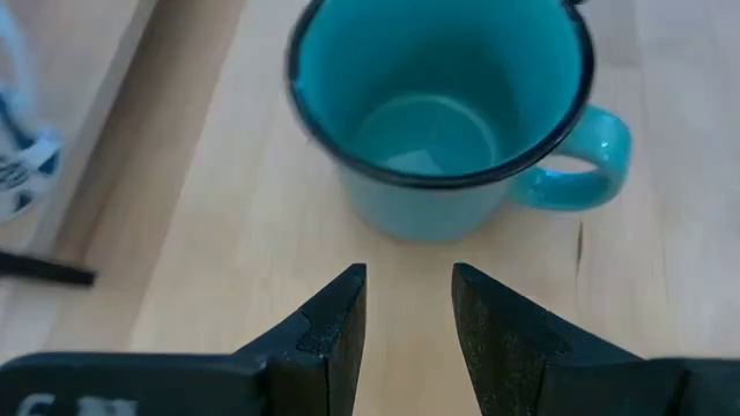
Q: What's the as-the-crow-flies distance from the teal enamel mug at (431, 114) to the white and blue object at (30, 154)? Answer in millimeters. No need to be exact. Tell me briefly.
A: 199mm
